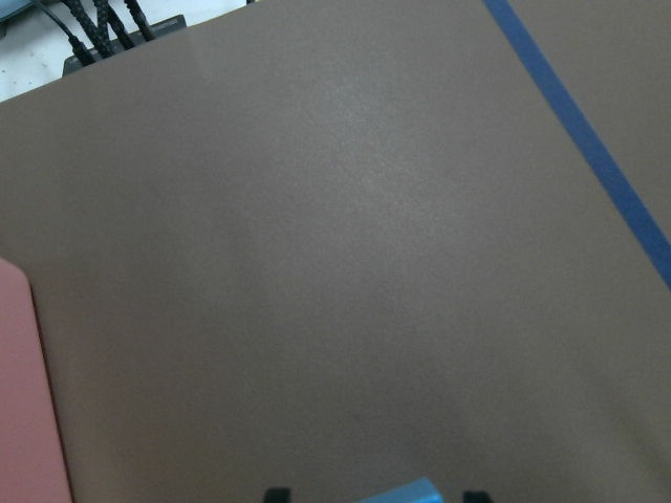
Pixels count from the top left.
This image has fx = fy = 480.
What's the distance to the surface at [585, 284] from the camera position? 18.0 cm.
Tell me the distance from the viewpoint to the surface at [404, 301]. 18.4 cm.
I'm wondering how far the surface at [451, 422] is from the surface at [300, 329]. 6.3 cm.
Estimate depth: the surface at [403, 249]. 19.1 cm.
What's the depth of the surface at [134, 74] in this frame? 22.9 cm.
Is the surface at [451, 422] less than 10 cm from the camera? No.
